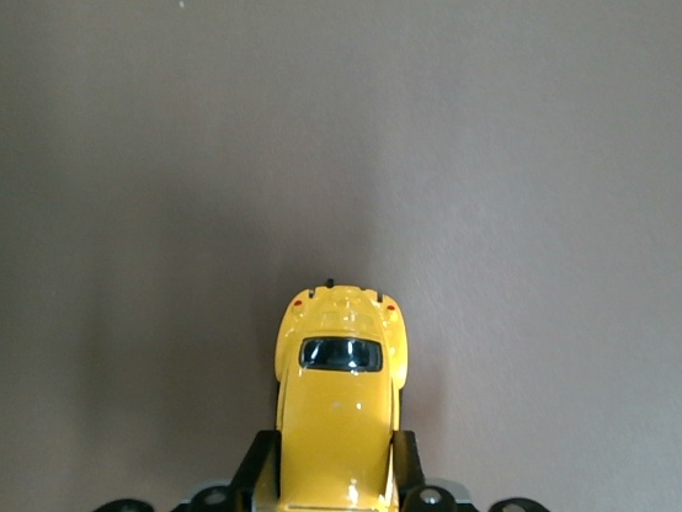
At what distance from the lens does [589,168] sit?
0.583ft

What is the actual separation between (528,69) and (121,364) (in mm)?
190

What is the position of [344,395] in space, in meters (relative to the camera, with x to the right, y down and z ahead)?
(0.001, 0.043, 0.145)

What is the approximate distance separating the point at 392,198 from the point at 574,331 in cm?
8.7

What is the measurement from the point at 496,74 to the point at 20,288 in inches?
7.70

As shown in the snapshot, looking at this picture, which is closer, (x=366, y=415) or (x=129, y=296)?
(x=366, y=415)

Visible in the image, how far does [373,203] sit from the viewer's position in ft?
0.59

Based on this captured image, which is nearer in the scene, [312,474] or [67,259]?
[312,474]

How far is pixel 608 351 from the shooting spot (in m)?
0.18

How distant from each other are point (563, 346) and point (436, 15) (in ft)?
0.44

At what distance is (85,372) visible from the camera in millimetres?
182

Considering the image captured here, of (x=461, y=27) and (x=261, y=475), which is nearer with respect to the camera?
(x=261, y=475)

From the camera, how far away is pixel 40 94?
182 mm

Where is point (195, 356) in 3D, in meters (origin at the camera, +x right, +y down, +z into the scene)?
(-0.055, 0.038, 0.181)

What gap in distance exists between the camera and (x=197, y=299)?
18.1cm

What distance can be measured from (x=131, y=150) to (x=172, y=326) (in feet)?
0.22

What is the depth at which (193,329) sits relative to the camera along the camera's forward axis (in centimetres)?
18.1

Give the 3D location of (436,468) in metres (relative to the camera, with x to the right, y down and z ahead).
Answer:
(0.037, 0.082, 0.178)

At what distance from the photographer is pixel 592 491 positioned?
176 mm

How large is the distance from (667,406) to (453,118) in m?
0.14

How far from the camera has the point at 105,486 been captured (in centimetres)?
18.1
